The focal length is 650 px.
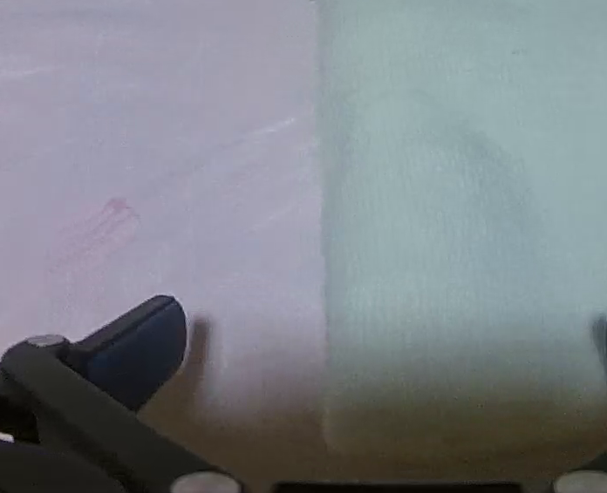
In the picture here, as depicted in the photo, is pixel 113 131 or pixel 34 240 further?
pixel 113 131

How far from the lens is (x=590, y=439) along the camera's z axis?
151 mm

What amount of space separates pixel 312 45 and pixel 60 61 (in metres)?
0.103

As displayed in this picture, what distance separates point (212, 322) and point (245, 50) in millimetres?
115

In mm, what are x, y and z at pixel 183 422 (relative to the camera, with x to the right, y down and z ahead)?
(-33, 48, 171)

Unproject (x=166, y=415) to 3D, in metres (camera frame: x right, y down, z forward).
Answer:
(-0.038, 0.047, 0.172)

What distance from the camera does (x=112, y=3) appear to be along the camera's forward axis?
0.262 meters

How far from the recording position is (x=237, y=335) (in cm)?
18.5

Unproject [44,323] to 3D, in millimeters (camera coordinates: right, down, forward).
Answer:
(-79, 25, 186)

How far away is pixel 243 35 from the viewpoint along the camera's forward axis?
0.822 ft

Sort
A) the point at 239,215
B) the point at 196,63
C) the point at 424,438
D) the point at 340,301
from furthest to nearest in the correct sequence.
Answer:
1. the point at 196,63
2. the point at 239,215
3. the point at 340,301
4. the point at 424,438

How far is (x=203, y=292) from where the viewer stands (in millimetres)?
192

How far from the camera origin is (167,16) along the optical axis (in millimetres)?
257

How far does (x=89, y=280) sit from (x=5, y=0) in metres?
0.159

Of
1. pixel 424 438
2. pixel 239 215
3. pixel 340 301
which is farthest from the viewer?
pixel 239 215

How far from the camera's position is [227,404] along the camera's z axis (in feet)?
0.571

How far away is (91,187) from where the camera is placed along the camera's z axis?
0.695 ft

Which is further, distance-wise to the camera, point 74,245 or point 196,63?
point 196,63

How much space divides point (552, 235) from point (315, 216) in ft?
0.242

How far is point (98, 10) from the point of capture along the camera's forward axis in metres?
0.259

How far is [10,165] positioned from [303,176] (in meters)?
0.106

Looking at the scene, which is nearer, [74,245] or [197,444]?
[197,444]

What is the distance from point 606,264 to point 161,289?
5.16 inches
